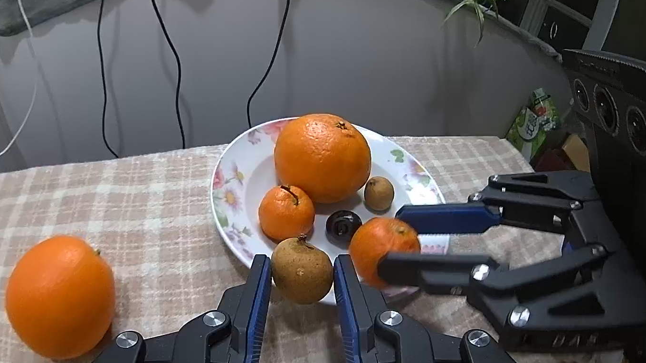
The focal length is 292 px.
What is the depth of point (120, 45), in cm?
30.0
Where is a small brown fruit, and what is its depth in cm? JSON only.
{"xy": [302, 270], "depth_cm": 11.2}
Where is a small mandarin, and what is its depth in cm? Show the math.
Location: (285, 212)
Edges: (258, 219), (315, 207)
Apparent size = sqrt((315 - 258)^2 + (219 - 207)^2) = 58 px
Physical size: about 3.7 cm
Distance = focal length * physical size / apparent size = 292 * 3.7 / 58 = 18.6 cm
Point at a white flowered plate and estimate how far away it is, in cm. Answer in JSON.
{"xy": [233, 186], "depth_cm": 19.9}
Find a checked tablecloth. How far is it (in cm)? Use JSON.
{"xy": [142, 215], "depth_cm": 19.6}
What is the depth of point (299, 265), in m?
0.113
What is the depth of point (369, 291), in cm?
9.5
